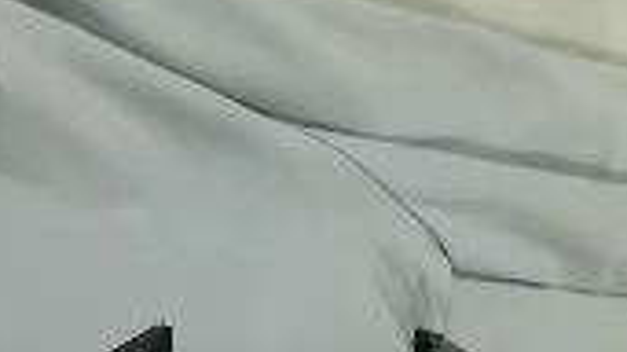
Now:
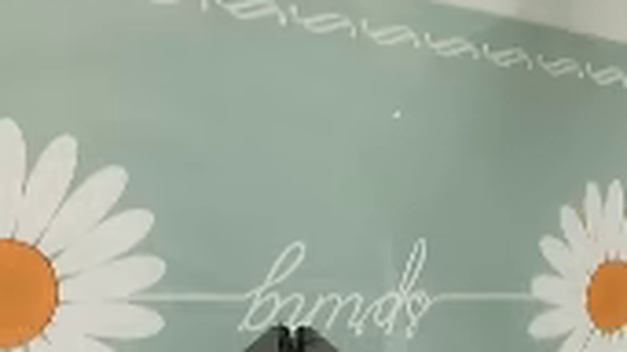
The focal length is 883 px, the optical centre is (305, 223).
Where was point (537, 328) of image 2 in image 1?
out of view
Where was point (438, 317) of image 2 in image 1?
out of view
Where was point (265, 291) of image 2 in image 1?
out of view
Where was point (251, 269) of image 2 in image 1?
out of view
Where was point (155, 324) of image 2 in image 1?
out of view
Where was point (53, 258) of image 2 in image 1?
out of view
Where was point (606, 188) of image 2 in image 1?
out of view
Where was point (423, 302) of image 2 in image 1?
out of view
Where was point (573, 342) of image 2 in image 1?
out of view
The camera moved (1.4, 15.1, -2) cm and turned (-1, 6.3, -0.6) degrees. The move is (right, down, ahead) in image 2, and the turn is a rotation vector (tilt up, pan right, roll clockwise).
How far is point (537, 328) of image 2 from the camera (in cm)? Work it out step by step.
Same point in image 1: out of view, so can't triangulate
Depth by eye ≈ 44.4 cm
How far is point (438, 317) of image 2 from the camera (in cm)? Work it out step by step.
Same point in image 1: out of view, so can't triangulate
Depth by eye ≈ 41.0 cm
